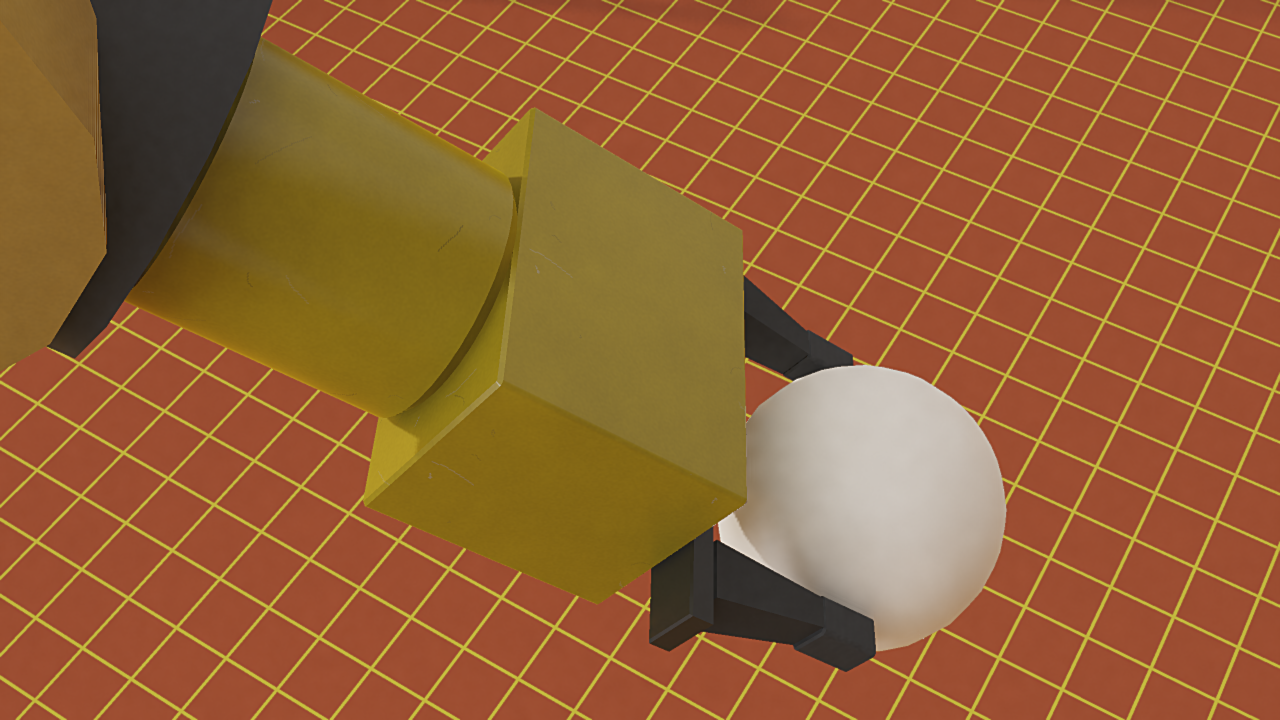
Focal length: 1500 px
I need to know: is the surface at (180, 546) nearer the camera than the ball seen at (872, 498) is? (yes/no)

No.

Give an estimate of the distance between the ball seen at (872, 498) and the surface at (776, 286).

Around 355 millimetres.

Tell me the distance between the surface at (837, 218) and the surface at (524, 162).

Around 410 millimetres.

